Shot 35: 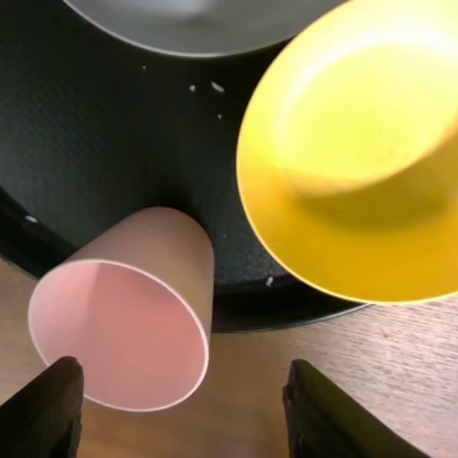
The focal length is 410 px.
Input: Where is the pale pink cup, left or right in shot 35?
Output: left
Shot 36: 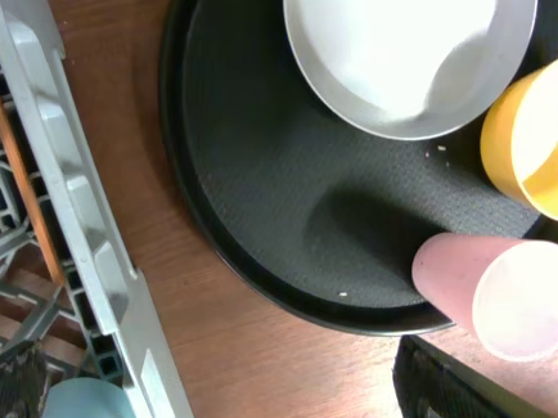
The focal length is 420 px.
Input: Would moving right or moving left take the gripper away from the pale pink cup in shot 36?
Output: left
